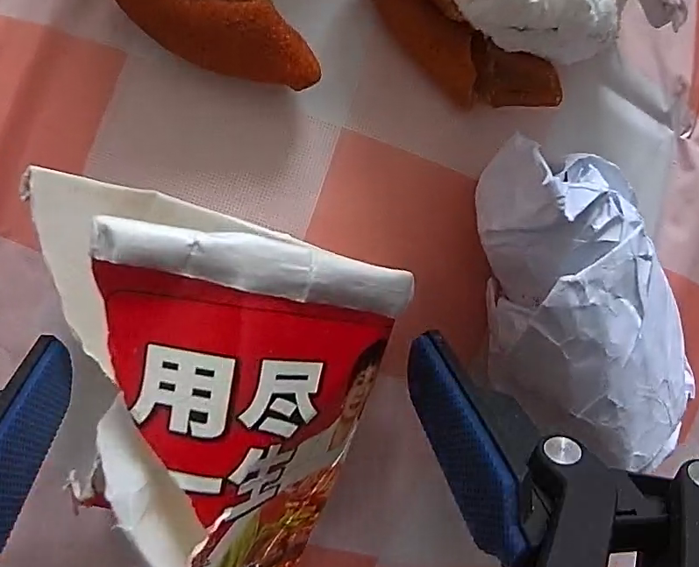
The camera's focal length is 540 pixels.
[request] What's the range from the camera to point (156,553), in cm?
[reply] 8.1 cm
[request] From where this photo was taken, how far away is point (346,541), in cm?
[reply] 14.5 cm
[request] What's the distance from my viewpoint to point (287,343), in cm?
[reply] 8.3 cm
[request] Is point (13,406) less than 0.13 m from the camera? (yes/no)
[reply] Yes
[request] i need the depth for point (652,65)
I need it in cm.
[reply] 15.0 cm
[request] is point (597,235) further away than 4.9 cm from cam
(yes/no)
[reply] Yes
